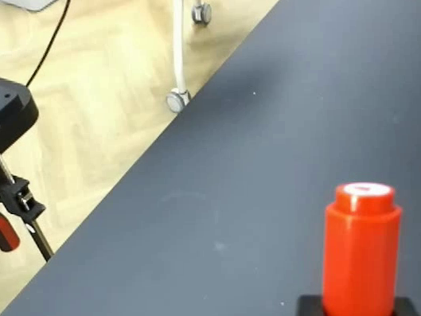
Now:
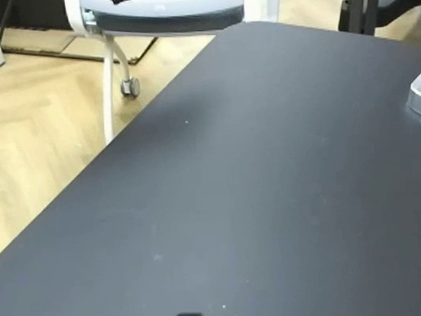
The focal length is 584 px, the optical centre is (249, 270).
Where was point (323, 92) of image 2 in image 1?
[399, 60]
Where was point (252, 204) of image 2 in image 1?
[316, 191]
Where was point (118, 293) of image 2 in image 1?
[181, 284]
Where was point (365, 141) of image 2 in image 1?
out of view
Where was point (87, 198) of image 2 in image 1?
[153, 179]
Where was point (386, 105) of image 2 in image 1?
out of view
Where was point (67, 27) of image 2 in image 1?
out of view
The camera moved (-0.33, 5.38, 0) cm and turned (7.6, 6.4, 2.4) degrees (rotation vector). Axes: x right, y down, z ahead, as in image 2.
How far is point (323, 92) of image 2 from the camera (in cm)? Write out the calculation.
Match in image 1: (399, 60)
Lens distortion: small
Without the rotation = (399, 60) rotated by (-7.6, -6.4, -2.4) degrees = (320, 143)
Disparity in y = 143 - 92 = 51 px
Pixels from centre = 143 - 270 = -127 px
Depth = (focal length × move down - pixels from centre × move ahead) / disparity = (584 × 5.38 - (-127) × 0) / 51 = (3141.92 - 0) / 51 = 3141.92 / 51 = 61.6 cm
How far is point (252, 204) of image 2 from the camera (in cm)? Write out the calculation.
Match in image 1: (316, 191)
Lens distortion: small
Without the rotation = (316, 191) rotated by (-7.6, -6.4, -2.4) degrees = (248, 268)
Disparity in y = 268 - 204 = 64 px
Pixels from centre = 268 - 270 = -2 px
Depth = (focal length × move down - pixels from centre × move ahead) / disparity = (584 × 5.38 - (-2) × 0) / 64 = (3141.92 - 0) / 64 = 3141.92 / 64 = 49.1 cm
